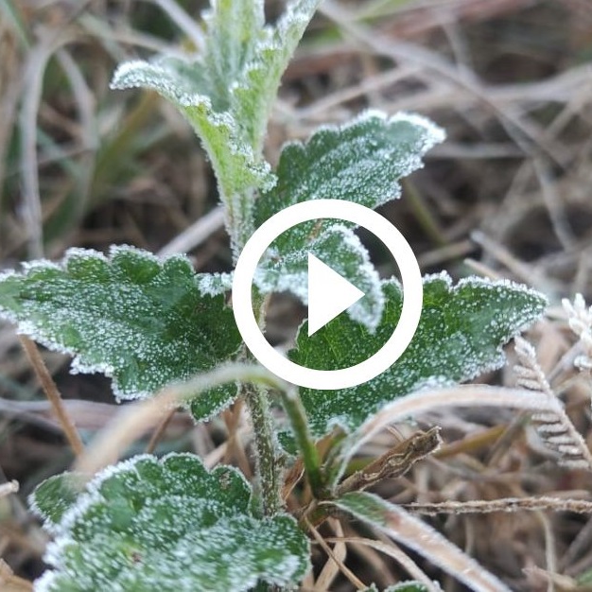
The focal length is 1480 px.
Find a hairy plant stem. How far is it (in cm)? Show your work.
Location: (264, 432)
Endpoints: (255, 295), (270, 514)
Apparent size = √((270 - 255)² + (514 - 295)²) = 220 px
Actual size ≈ 2.9 cm
Distance = focal length · actual size / apparent size = 1480 · 2.9 / 220 = 19.5 cm
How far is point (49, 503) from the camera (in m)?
0.190
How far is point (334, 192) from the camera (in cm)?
19.3
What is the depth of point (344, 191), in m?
0.192
